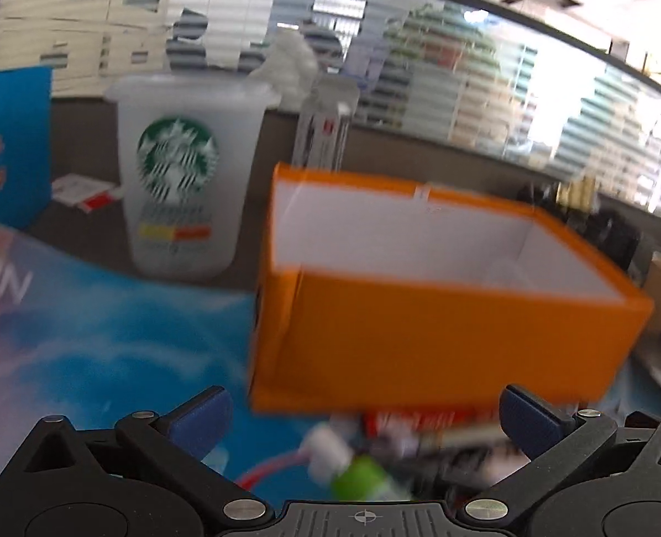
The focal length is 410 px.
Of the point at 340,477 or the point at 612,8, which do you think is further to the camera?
the point at 612,8

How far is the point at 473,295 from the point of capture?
21.6cm

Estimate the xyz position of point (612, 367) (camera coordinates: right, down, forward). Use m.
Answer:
(0.231, 0.080, 0.276)

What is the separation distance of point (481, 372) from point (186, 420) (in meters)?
0.20

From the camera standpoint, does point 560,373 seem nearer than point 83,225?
Yes

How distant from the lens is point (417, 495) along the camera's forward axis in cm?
19.8

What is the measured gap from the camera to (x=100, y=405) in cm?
22.1

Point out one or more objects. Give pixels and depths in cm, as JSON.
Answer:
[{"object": "green-capped bottle", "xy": [363, 480], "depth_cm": 17.2}, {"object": "red-and-white pack", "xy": [416, 419], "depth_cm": 24.6}]

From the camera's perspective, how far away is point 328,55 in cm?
49.9

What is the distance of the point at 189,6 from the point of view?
469mm

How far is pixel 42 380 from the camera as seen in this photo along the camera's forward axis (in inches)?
8.81

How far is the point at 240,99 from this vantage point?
29.6 cm

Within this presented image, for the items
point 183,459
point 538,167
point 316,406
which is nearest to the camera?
point 183,459

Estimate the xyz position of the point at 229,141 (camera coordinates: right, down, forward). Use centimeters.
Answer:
(-8.3, -10.3, 31.9)

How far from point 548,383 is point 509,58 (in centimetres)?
44.4

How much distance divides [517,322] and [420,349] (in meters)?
0.06

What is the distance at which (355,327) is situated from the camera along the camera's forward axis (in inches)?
8.57

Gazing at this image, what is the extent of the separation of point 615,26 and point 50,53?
5.68m
